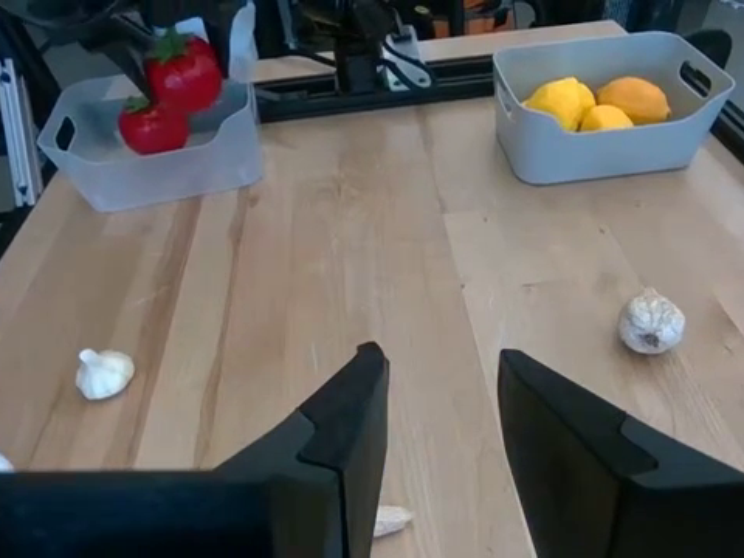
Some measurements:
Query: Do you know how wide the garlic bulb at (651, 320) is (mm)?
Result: Around 39 mm.
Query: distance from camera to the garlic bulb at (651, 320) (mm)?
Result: Around 328 mm.
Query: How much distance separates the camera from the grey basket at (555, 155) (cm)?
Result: Around 45.6 cm.
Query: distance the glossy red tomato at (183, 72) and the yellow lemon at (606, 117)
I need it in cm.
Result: Around 39.2 cm.
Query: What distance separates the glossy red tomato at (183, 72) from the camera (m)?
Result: Around 0.442 m.
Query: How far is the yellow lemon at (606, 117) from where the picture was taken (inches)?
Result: Around 18.9 in.
